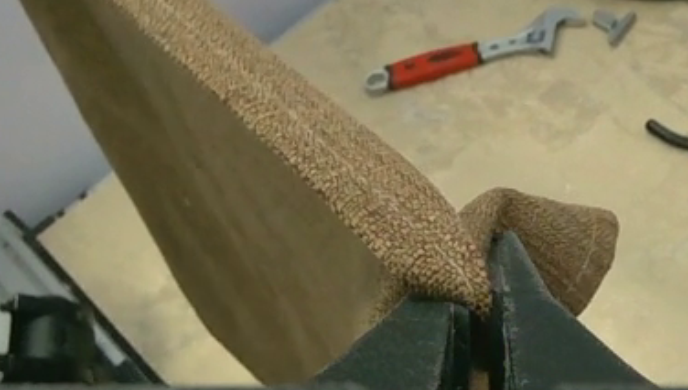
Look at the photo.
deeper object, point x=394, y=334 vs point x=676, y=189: point x=676, y=189
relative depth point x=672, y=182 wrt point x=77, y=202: -22 centimeters
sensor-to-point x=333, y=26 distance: 97 centimeters
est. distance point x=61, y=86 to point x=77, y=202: 13 centimeters
